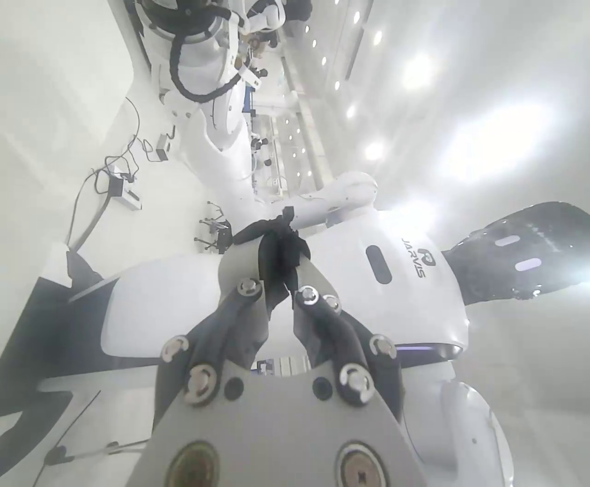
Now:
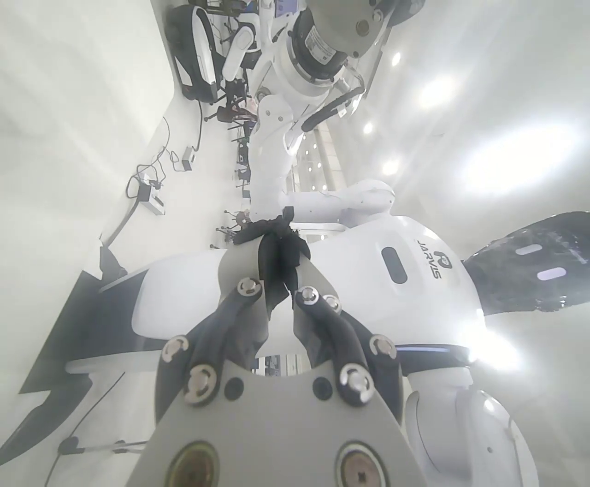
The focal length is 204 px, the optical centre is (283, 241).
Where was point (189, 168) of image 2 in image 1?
[165, 157]
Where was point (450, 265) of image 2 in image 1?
[433, 263]
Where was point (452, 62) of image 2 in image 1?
[433, 41]
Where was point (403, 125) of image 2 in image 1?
[385, 108]
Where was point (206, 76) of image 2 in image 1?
hidden
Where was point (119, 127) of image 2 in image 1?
[64, 122]
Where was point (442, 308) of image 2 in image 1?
[427, 307]
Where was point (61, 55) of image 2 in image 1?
out of view
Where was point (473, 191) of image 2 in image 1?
[452, 174]
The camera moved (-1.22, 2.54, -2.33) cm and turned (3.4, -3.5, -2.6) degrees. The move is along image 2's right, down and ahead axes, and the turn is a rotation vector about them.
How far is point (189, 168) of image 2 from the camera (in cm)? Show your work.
Match in image 1: (165, 157)
Lens distortion: small
With the camera's turn undone = (165, 157) rotated by (-3.4, 3.5, 2.6) degrees = (187, 169)
Disparity in x = 187 - 189 = -2 px, too small to triangulate
Depth ≈ 230.0 cm
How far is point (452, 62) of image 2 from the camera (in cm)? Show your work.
Match in image 1: (433, 41)
Lens distortion: small
With the camera's turn undone = (433, 41) rotated by (-3.4, 3.5, 2.6) degrees = (453, 62)
Disparity in x = 453 - 452 = 1 px, too small to triangulate
Depth ≈ 332.2 cm
